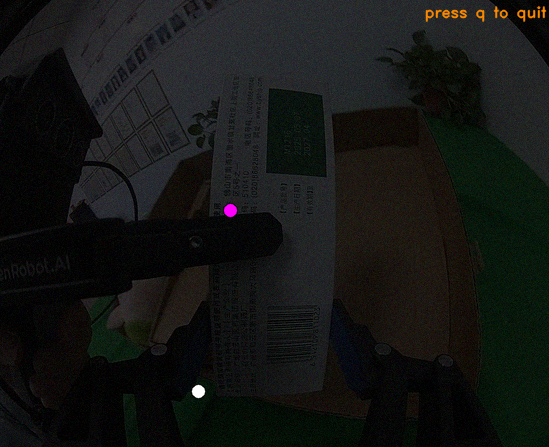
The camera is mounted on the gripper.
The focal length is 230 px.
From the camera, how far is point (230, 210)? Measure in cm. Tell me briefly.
Approximately 10.5cm.

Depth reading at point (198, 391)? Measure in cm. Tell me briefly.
Looks like 22.1cm.

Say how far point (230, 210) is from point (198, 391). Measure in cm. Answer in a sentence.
That's roughly 26.2cm.

